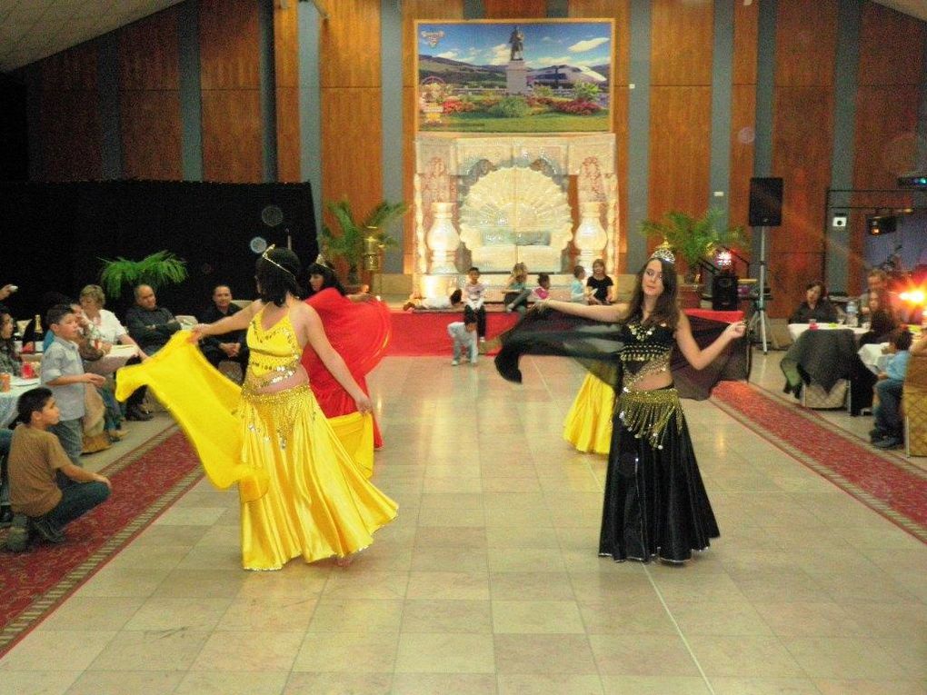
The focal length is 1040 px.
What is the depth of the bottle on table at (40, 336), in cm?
800.6
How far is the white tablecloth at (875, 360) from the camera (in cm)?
810.2
